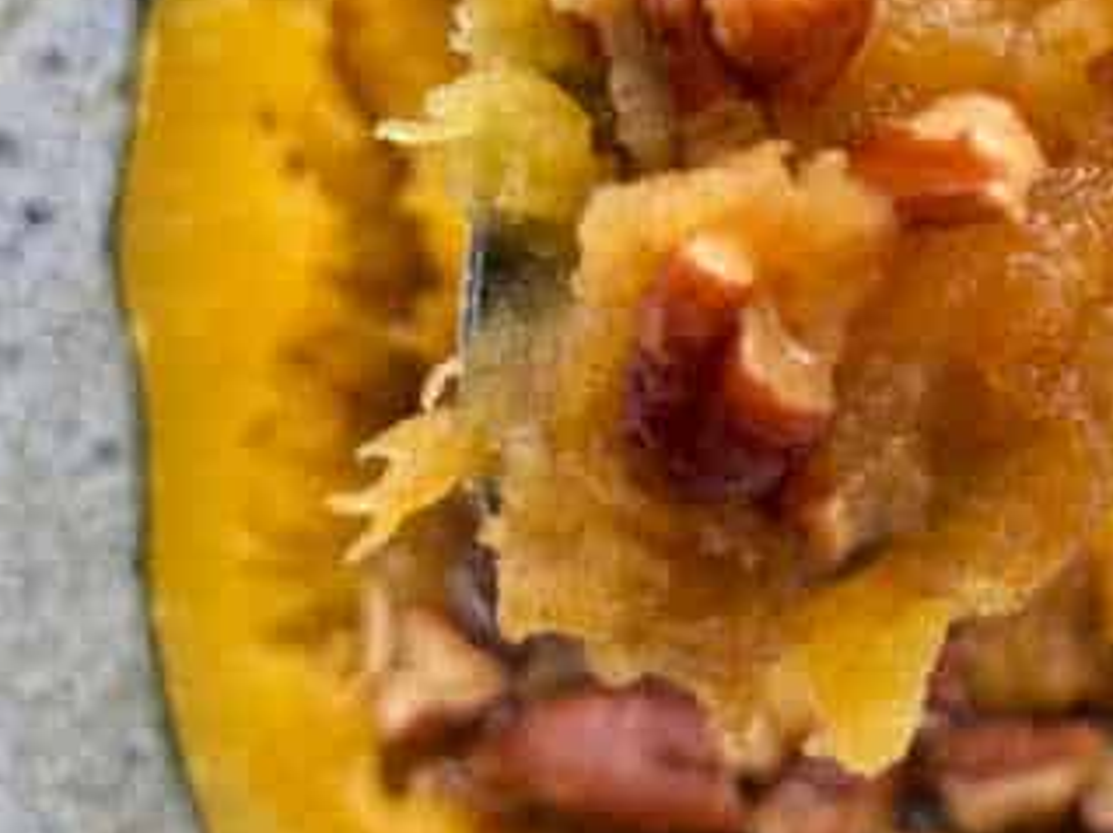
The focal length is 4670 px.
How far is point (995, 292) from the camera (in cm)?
30.5
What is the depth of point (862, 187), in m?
0.299
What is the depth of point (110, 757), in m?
0.362
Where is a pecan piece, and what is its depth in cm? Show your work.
Location: (614, 764)
Edge pixels: (477, 743), (736, 785)
Size in pixels = √((736 - 477)² + (785 - 743)²) = 262 px
True size ≈ 2.0 cm
Distance = focal length · true size / size in pixels = 4670 · 2.0 / 262 = 35.6 cm
